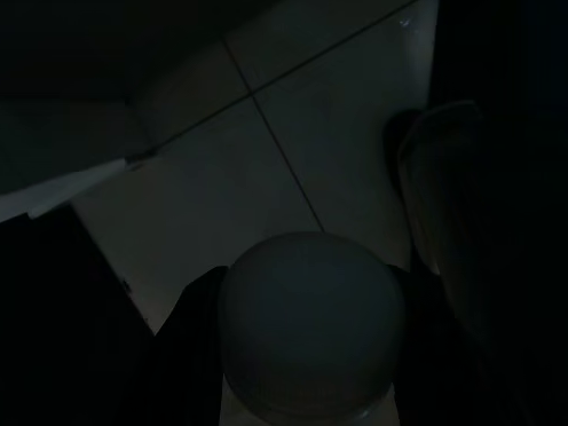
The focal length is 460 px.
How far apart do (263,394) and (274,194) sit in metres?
0.577

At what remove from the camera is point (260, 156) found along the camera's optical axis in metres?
0.641

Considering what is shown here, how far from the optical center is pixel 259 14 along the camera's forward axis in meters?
0.581

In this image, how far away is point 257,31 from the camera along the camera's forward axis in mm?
594

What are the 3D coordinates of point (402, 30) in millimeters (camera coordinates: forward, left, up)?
(576, -146, 226)

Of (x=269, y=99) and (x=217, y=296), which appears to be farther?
(x=269, y=99)

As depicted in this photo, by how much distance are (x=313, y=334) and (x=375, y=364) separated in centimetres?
1.2

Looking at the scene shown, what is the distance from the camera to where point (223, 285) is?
0.289 ft

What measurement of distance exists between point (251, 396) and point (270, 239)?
30 mm

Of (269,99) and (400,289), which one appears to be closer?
(400,289)

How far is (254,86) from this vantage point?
0.615 metres

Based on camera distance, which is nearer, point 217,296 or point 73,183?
point 217,296

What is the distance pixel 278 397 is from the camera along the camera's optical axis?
78 millimetres

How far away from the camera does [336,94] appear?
609 mm

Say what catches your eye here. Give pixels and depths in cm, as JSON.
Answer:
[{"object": "round cap", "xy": [312, 324], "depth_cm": 7.8}]

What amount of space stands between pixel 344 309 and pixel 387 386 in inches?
0.66

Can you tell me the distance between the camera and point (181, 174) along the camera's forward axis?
65.6cm

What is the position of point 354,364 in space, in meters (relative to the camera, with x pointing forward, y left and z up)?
(0.077, -0.012, -0.026)
